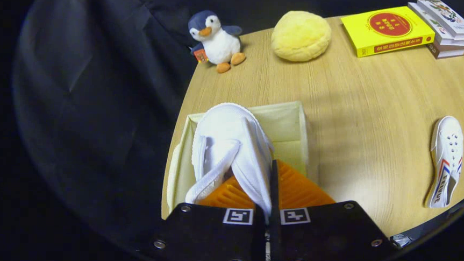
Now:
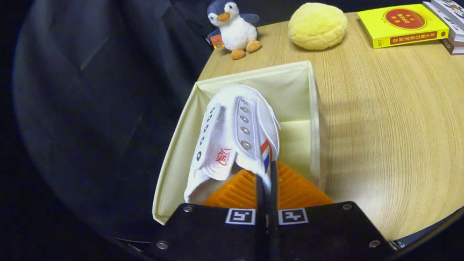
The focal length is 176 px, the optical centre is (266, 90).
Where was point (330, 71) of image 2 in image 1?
[314, 84]
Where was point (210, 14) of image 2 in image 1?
[191, 30]
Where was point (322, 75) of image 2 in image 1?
[306, 88]
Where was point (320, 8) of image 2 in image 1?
[303, 19]
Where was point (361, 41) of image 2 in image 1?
[345, 50]
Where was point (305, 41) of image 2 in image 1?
[289, 54]
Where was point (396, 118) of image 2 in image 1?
[380, 129]
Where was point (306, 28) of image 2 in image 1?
[289, 42]
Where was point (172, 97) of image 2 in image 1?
[162, 111]
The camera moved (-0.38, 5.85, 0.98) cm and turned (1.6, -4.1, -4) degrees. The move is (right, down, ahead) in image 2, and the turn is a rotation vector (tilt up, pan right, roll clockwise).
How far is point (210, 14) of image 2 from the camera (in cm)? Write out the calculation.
Same point in image 1: (191, 30)
Lens distortion: too large to triangulate
Depth by eye ≈ 48.0 cm
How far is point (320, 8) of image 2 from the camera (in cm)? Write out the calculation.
Same point in image 1: (303, 19)
Lens distortion: too large to triangulate
Depth by eye ≈ 41.9 cm
